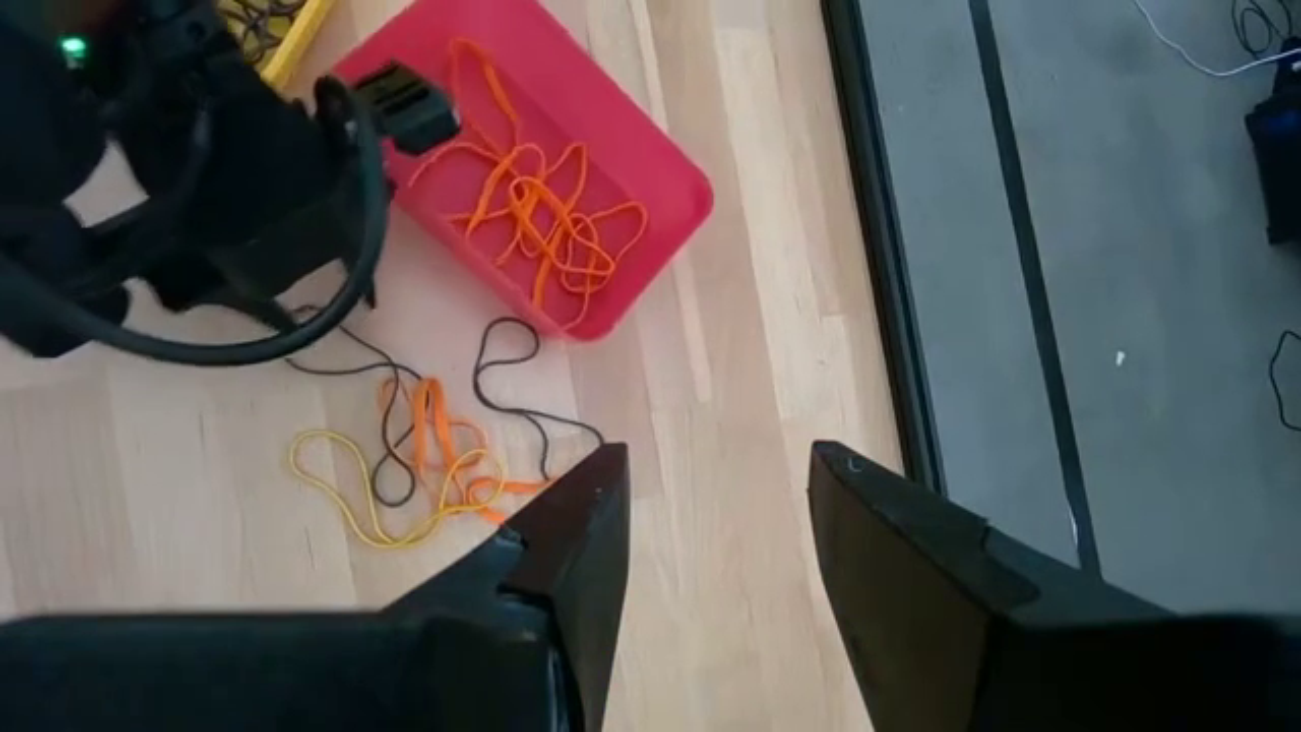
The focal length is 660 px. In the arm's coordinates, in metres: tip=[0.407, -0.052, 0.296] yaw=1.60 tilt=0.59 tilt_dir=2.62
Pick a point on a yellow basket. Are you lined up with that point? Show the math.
Yellow basket: at (295, 33)
Spot straight below the gripper: (498, 465)
Offset right in the picture: about -0.112 m
Offset up in the picture: about 0.204 m
Picture right, in the arm's axes = (cos(yaw), sin(yaw)) = (cos(1.60), sin(1.60)) = (-0.029, 1.000)
Picture up, in the arm's axes = (-sin(yaw), cos(yaw)) = (-1.000, -0.029)
Move = offset right * picture right + offset up * picture up = -0.112 * (-0.029, 1.000) + 0.204 * (-1.000, -0.029) = (-0.201, -0.118) m
Goal = tip + move = (0.407, -0.052) + (-0.201, -0.118) = (0.206, -0.170) m
Distance to move = sqrt((-0.201)^2 + (-0.118)^2) = 0.233 m
Lined up (within 0.02 m)? 0.233 >= 0.02, so no
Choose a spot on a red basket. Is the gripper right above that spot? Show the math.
Red basket: at (576, 108)
Spot straight below the gripper: (498, 465)
Offset right in the picture: about 0.040 m
Offset up in the picture: about 0.226 m
Picture right, in the arm's axes = (cos(yaw), sin(yaw)) = (cos(1.60), sin(1.60)) = (-0.029, 1.000)
Picture up, in the arm's axes = (-sin(yaw), cos(yaw)) = (-1.000, -0.029)
Move = offset right * picture right + offset up * picture up = 0.040 * (-0.029, 1.000) + 0.226 * (-1.000, -0.029) = (-0.227, 0.033) m
Goal = tip + move = (0.407, -0.052) + (-0.227, 0.033) = (0.180, -0.019) m
Distance to move = sqrt((-0.227)^2 + 0.033^2) = 0.229 m
Lined up (within 0.02 m)? 0.229 >= 0.02, so no
